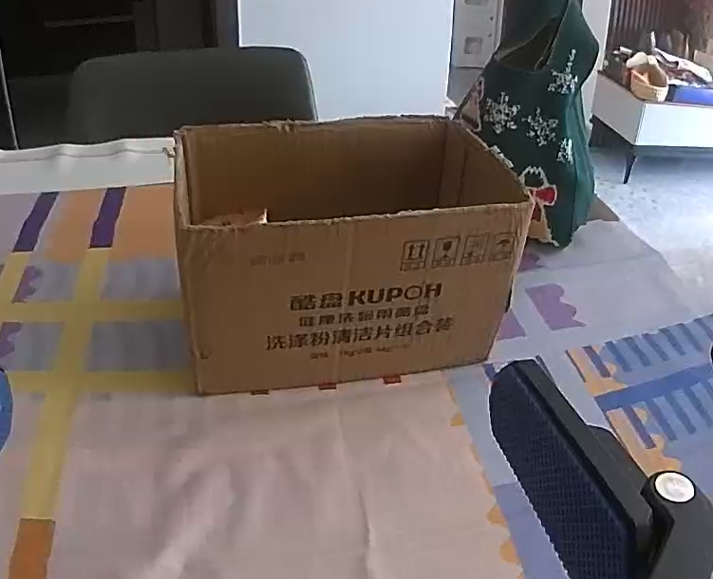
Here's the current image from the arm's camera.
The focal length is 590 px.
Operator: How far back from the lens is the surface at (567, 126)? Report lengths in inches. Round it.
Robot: That's 21 in.
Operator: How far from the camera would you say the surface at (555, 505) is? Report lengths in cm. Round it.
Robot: Approximately 9 cm.
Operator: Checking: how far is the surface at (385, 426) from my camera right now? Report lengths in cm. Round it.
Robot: That's 41 cm.
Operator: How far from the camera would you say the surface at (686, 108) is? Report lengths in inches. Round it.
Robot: Depth: 87 in.
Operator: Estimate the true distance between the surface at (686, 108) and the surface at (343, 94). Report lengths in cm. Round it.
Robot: About 167 cm.
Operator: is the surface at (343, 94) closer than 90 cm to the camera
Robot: no
